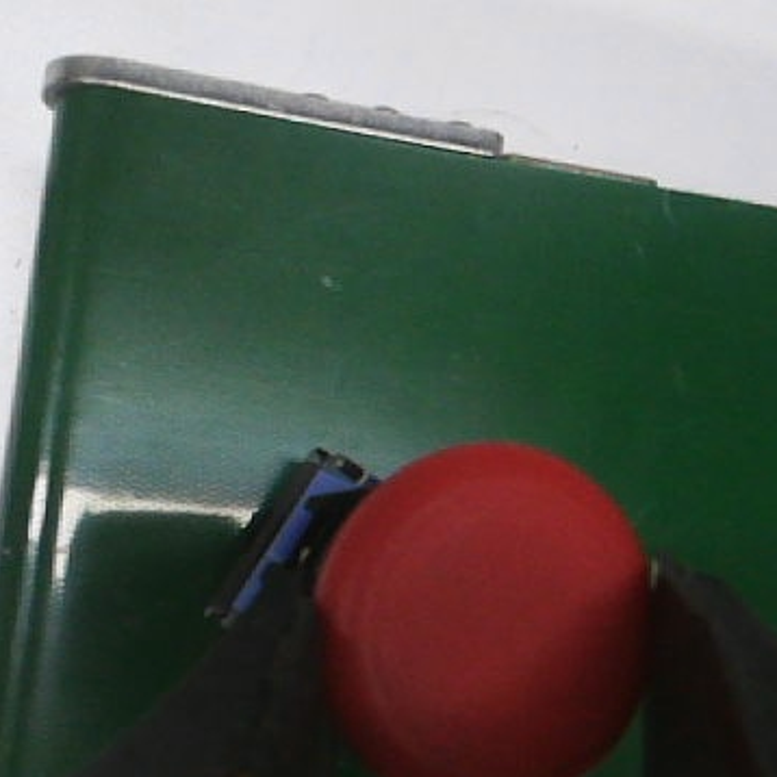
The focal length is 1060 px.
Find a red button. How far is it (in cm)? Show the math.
Pixel: (485, 589)
Endpoints: (326, 629), (645, 629)
Size in the image = 645 − 326 = 319 px
True size ≈ 3.6 cm
Depth = focal length × true size / size in the image = 1060 × 3.6 / 319 = 12.0 cm
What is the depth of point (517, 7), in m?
0.285
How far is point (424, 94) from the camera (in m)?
0.274
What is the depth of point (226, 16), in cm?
26.3
